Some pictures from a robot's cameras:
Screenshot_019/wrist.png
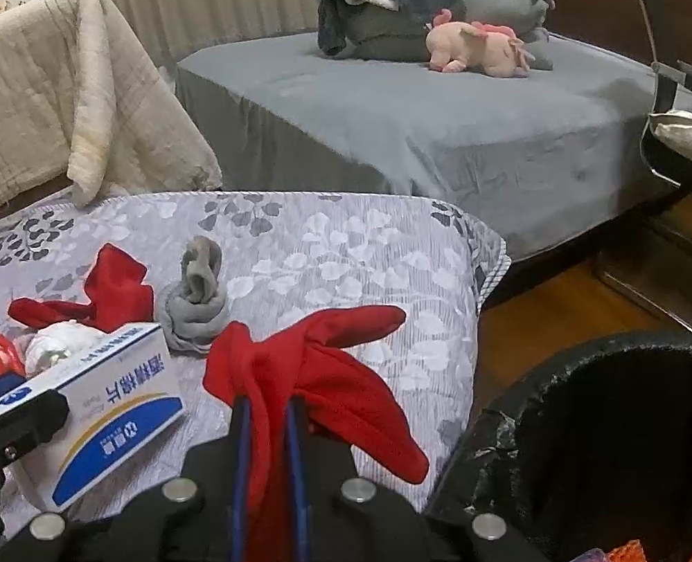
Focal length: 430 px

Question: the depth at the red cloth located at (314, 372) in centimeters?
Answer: about 12.8 cm

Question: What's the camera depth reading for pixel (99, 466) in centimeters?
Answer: about 16.1 cm

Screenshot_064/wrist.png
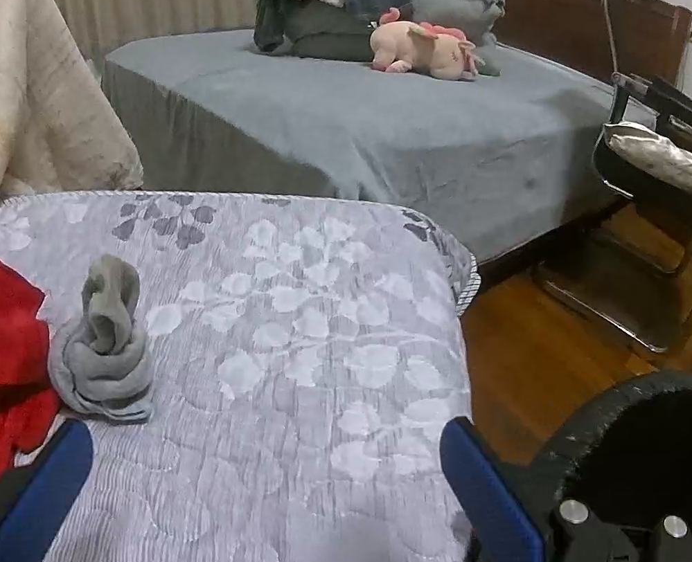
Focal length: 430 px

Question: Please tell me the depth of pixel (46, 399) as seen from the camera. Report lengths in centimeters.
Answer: about 16.7 cm

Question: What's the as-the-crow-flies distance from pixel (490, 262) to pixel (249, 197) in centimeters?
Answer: about 71.9 cm

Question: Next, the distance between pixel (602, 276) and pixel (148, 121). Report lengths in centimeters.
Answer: about 149.2 cm

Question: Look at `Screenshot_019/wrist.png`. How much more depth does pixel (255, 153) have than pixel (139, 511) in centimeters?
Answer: about 106.5 cm

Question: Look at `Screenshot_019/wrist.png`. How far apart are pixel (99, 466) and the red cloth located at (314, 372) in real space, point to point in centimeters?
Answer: about 12.5 cm

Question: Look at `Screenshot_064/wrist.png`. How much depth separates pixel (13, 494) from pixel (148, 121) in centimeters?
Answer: about 107.7 cm

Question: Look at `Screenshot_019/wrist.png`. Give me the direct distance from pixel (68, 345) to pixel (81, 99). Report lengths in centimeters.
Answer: about 37.9 cm

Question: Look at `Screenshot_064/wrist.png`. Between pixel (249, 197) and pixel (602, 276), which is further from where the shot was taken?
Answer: pixel (602, 276)

